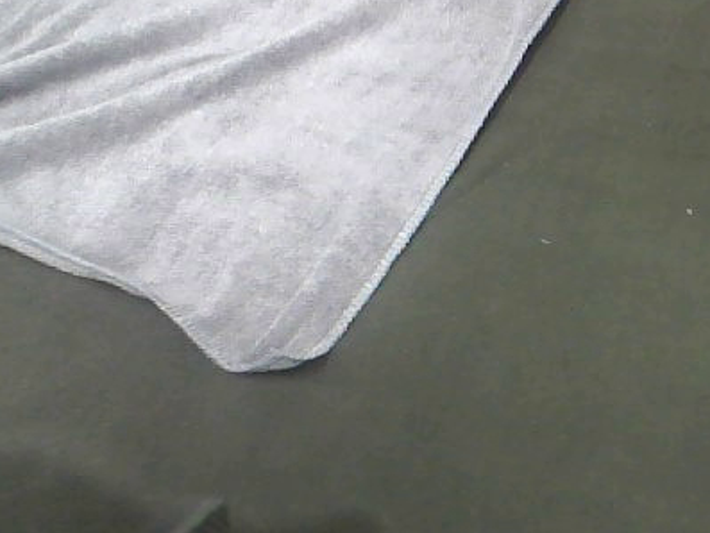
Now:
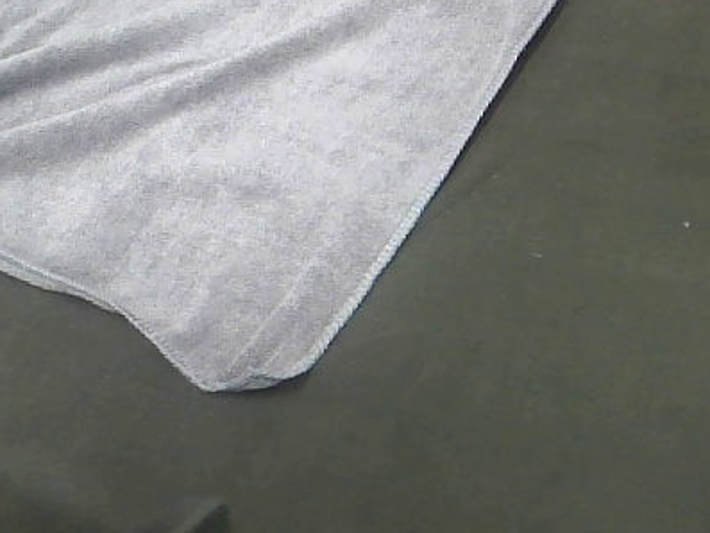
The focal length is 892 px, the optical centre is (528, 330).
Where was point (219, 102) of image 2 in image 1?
[238, 95]
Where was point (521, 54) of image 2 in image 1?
[529, 46]
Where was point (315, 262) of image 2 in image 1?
[333, 248]
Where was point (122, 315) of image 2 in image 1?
[150, 300]
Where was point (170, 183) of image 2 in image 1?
[193, 173]
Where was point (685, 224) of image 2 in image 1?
[689, 211]
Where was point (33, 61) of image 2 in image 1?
[59, 56]
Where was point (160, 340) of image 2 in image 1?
[186, 324]
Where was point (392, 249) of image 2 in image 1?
[406, 236]
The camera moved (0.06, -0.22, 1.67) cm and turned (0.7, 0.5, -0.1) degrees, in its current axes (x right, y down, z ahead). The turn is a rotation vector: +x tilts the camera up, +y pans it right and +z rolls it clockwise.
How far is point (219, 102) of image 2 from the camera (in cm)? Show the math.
Match in image 1: (238, 95)
Lens distortion: small
Without the rotation = (238, 95) rotated by (-0.7, -0.5, 0.1) degrees = (231, 105)
Disparity in x = 231 − 219 = 12 px
Pixels from centre = 231 − 528 = -297 px
Depth = (focal length × move right − pixels from centre × move ahead) / disparity = (892 × 0.06 − (-297) × 1.67) / 12 = (53.52 − (-495.99)) / 12 = 549.51 / 12 = 45.8 cm
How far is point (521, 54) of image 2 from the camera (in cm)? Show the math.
Match in image 1: (529, 46)
Lens distortion: small
Without the rotation = (529, 46) rotated by (-0.7, -0.5, 0.1) degrees = (522, 58)
Disparity in y = 58 − 54 = 4 px, too small to triangulate
Depth by eye ≈ 47.4 cm
